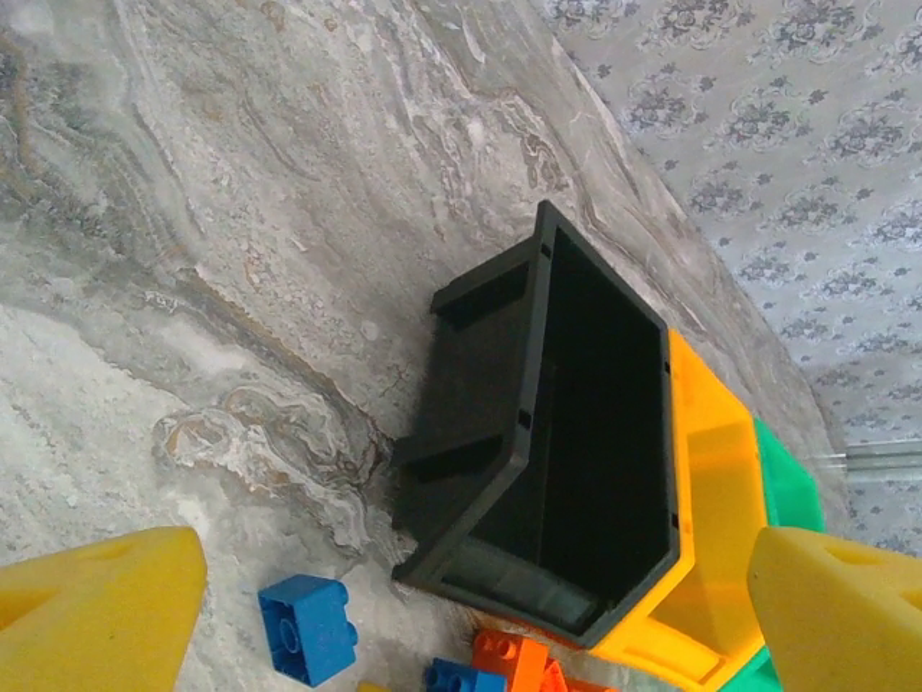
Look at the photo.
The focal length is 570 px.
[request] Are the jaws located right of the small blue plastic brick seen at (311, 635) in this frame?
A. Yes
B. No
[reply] A
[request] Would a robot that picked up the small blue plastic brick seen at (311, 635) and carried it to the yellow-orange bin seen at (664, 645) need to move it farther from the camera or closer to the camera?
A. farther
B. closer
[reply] A
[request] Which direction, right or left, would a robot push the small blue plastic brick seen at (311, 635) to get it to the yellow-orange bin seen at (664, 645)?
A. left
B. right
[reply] B
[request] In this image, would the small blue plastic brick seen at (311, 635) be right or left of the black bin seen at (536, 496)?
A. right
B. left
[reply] B
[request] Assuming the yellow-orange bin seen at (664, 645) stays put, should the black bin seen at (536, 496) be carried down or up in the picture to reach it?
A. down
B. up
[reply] A
